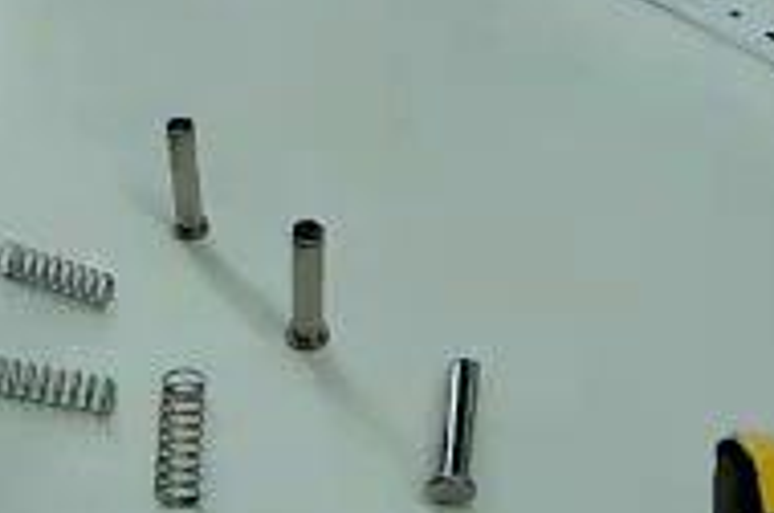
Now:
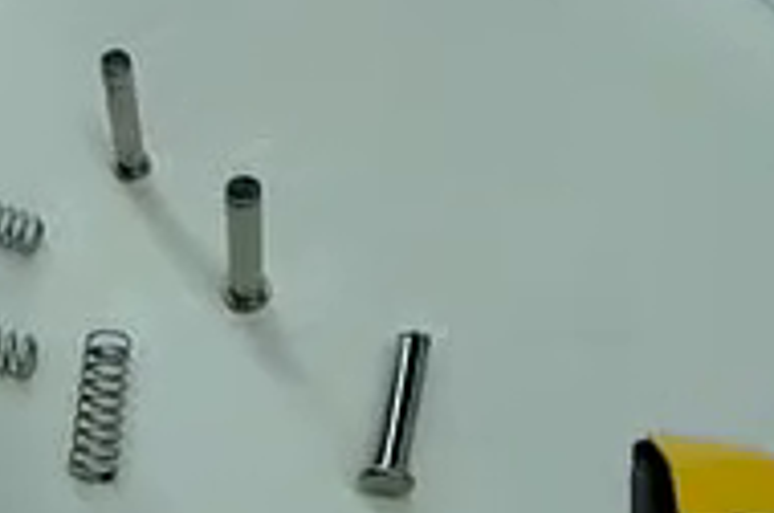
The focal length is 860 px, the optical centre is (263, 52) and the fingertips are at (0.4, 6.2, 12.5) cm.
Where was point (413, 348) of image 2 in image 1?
[464, 373]
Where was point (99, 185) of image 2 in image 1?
[161, 244]
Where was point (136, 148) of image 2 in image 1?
[195, 210]
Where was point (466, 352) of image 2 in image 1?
[508, 373]
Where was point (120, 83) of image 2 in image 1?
[182, 148]
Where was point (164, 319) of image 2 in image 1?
[232, 359]
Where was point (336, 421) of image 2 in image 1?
[398, 441]
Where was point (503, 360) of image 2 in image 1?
[547, 380]
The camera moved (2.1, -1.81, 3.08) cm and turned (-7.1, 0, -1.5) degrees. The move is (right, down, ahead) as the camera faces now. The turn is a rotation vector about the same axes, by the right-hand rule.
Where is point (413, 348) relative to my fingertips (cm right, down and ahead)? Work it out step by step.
Match in image 1: (464, 373)
Lens distortion: too large to triangulate
Depth ≈ 27.7 cm
Right of the camera ≈ 5.1 cm
Down from the camera ≈ 10.1 cm
From the fingertips = (right, down, depth) - fingertips = (5.1, 10.1, 27.7) - (0.4, 6.2, 12.5) = (4.7, 3.9, 15.2) cm
Between the fingers? no
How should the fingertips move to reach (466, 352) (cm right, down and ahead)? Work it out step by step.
Match in image 1: (508, 373)
Lens distortion: too large to triangulate
Depth ≈ 28.2 cm
Right of the camera ≈ 7.1 cm
Down from the camera ≈ 10.5 cm
From the fingertips = (right, down, depth) - fingertips = (7.1, 10.5, 28.2) - (0.4, 6.2, 12.5) = (6.7, 4.3, 15.7) cm
Between the fingers? no
